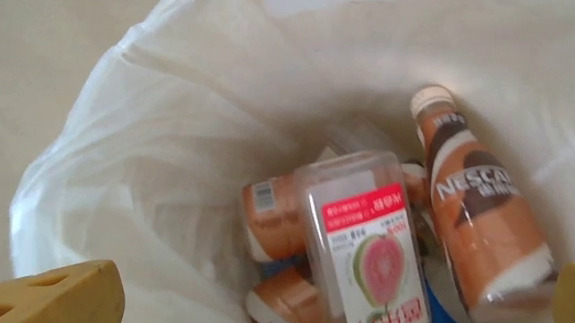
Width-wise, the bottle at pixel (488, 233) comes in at 5 cm.
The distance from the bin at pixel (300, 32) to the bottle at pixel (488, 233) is 17 cm.
